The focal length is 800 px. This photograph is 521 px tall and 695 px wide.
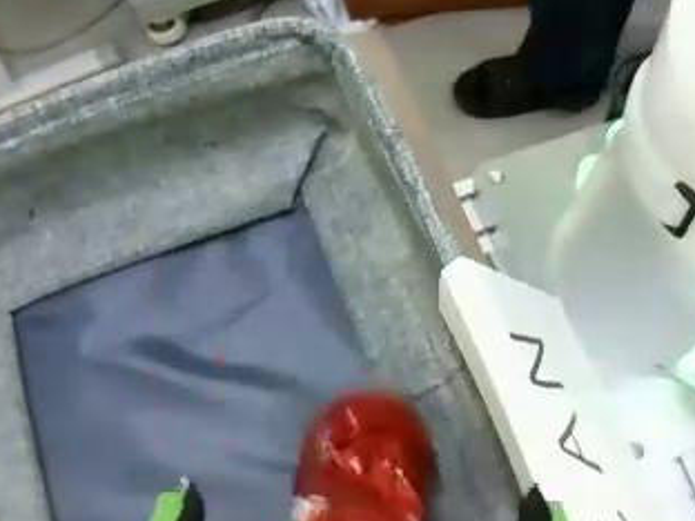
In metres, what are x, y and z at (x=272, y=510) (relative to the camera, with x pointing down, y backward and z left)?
(0.107, -0.331, 0.032)

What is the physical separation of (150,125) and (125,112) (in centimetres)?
1.6

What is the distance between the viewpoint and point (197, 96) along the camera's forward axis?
352 millimetres

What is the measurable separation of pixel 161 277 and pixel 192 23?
1.225 m

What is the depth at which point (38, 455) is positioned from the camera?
0.354 metres

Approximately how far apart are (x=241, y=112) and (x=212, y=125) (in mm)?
15

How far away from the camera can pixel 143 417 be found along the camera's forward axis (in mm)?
362

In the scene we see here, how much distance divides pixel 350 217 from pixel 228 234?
0.071 meters

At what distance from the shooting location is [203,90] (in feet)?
1.148

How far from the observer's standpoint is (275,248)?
15.89 inches

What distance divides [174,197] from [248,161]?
41 mm

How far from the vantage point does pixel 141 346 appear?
38.2 centimetres

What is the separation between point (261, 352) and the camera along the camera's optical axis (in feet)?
1.229

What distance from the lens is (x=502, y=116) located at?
52.57 inches

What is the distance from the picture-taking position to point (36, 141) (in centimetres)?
33.8

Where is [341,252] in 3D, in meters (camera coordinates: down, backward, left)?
(-0.004, -0.379, 0.003)

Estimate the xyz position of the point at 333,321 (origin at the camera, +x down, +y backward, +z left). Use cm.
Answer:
(2.9, -37.7, 0.7)
